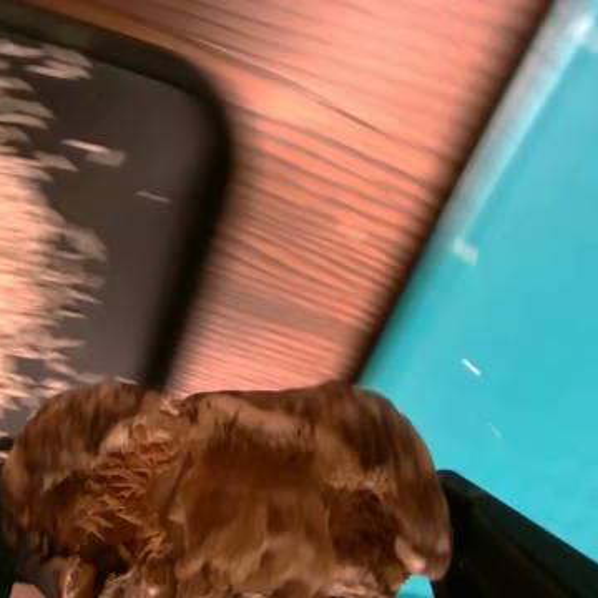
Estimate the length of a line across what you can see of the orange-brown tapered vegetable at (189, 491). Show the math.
Actual size ≈ 6.3 cm
Endpoints: (2, 494), (438, 488)
Size in pixels = √((438 − 2)² + (494 − 488)²) = 436 px
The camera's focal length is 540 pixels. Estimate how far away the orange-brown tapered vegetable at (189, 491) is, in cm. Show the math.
Distance = focal length × actual size / size in pixels = 540 × 6.3 / 436 = 7.8 cm
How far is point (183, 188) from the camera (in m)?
0.178
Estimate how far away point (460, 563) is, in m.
0.081
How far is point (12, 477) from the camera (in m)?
0.078
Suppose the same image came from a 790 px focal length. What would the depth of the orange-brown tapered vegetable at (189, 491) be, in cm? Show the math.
Distance = focal length × actual size / size in pixels = 790 × 6.3 / 436 = 11.4 cm
